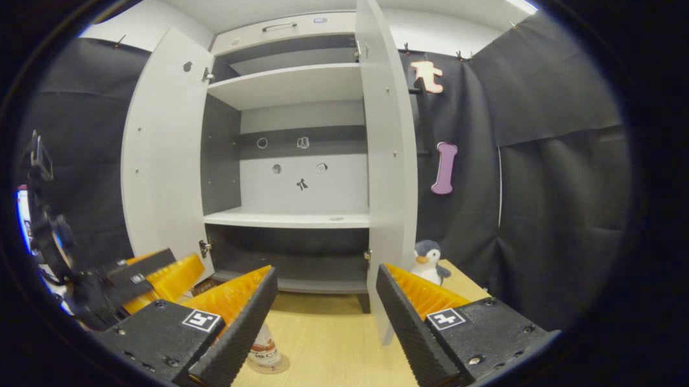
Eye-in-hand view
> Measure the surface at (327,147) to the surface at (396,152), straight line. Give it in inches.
22.5
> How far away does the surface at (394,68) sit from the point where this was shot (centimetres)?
21.2
